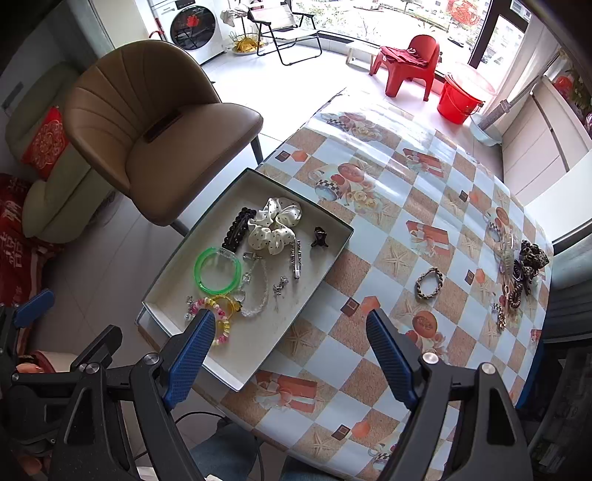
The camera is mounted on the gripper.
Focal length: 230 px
A string stretched from the spot at pixel (358, 251) to the spot at pixel (102, 209) would measure 1527 mm.
The segment joining the spot at pixel (201, 262) and the spot at pixel (358, 215) has a length of 272 mm.
The depth of the spot at pixel (201, 262) is 348 mm.
